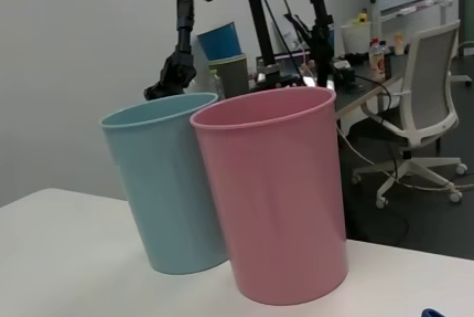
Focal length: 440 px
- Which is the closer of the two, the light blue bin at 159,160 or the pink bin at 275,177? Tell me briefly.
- The pink bin.
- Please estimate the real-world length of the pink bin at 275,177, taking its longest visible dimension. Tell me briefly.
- Estimated 10.4 inches.
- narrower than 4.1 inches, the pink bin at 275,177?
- No
